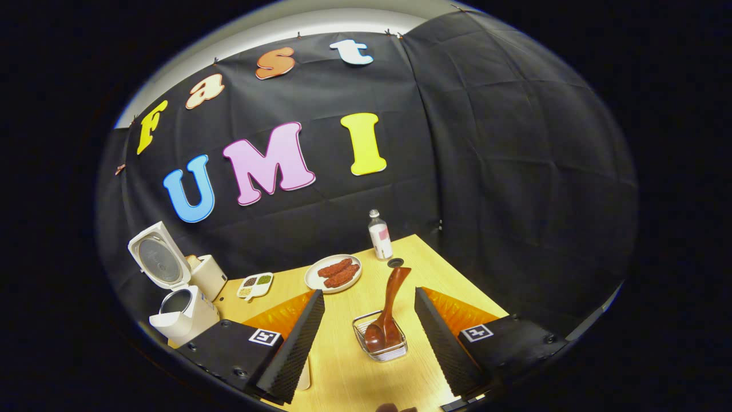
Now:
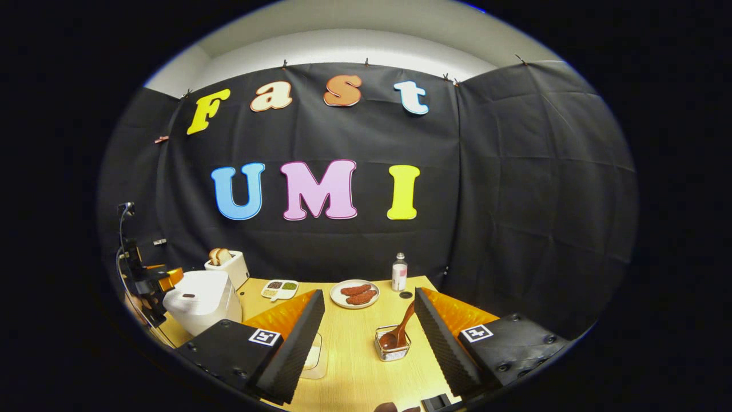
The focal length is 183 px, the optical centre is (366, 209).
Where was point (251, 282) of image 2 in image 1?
[229, 284]
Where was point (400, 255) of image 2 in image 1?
[374, 212]
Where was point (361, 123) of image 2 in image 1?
[299, 86]
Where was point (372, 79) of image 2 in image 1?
[306, 46]
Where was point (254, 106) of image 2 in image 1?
[189, 105]
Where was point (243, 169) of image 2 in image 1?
[189, 167]
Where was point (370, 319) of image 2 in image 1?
[355, 302]
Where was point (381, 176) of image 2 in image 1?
[333, 131]
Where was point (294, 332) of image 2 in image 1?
on the gripper
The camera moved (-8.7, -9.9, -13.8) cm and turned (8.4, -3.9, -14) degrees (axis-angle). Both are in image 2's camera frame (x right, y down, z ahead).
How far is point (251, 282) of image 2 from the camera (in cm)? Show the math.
Same point in image 1: (229, 284)
Lens distortion: too large to triangulate
Estimated depth ~ 71.3 cm
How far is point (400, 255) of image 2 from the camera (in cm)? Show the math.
Same point in image 1: (374, 212)
Lens distortion: too large to triangulate
Estimated depth ~ 69.2 cm
